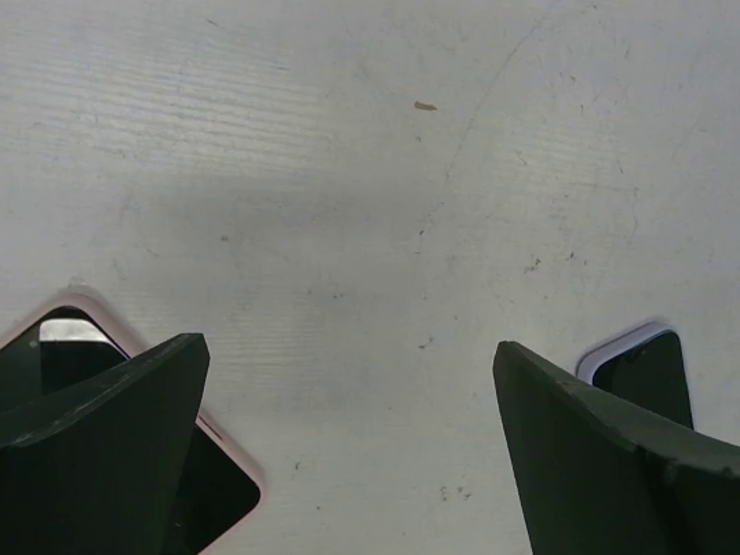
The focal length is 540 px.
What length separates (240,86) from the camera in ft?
0.844

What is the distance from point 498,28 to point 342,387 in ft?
0.692

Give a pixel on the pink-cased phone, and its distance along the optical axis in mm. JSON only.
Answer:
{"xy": [32, 361], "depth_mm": 250}

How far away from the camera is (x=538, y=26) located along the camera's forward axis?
0.294m

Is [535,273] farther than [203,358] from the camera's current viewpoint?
Yes

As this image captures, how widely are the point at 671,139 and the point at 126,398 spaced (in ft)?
1.129

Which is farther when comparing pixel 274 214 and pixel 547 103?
pixel 547 103

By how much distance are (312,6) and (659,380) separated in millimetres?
312

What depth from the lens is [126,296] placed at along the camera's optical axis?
26.1 cm

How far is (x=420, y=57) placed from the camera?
0.279 meters

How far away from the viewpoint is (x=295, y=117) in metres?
0.267

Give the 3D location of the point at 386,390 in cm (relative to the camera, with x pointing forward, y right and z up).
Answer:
(31.0, 0.9, -6.5)

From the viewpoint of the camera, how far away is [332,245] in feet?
0.935

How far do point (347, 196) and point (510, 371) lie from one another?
0.166 meters

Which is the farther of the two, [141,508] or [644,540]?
[141,508]

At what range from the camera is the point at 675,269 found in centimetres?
35.3

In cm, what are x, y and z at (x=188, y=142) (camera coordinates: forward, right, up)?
(25.5, -8.6, 6.4)

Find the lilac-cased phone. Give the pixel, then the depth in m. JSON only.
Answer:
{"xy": [645, 372], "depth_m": 0.353}

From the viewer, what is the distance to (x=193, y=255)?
10.47 inches
